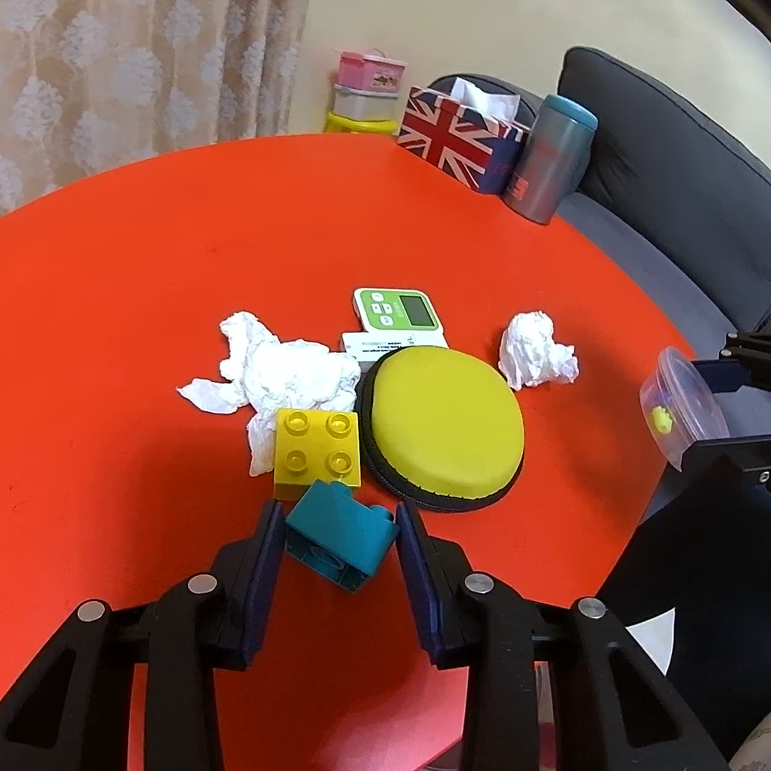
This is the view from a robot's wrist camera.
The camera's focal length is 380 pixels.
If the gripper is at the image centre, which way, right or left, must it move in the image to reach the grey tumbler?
right
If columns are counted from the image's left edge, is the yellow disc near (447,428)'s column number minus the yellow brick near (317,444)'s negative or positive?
positive
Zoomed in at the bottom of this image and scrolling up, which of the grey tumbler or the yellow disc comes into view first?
the yellow disc
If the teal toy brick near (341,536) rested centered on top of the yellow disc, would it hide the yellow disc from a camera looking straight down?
no
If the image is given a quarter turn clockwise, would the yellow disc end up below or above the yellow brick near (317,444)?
below
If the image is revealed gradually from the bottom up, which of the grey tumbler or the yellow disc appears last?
the grey tumbler
